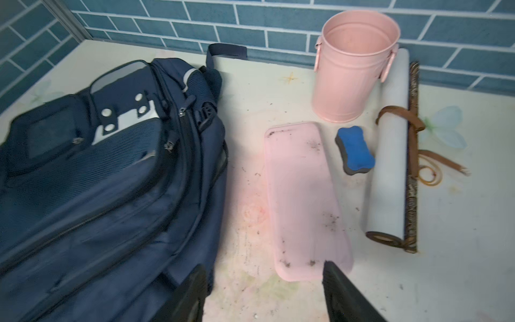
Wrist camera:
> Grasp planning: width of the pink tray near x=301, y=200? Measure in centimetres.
About 8.7 centimetres, judging by the image.
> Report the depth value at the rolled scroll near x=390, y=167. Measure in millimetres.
Looks like 241 millimetres.
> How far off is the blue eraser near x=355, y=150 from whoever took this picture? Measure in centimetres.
I'd say 26.9 centimetres.
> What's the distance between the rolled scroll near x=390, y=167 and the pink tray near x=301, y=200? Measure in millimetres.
Just about 127 millimetres.
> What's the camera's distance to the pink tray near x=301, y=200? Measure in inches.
9.2 inches or so.
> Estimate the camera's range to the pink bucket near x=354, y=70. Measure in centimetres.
Roughly 23.4 centimetres.
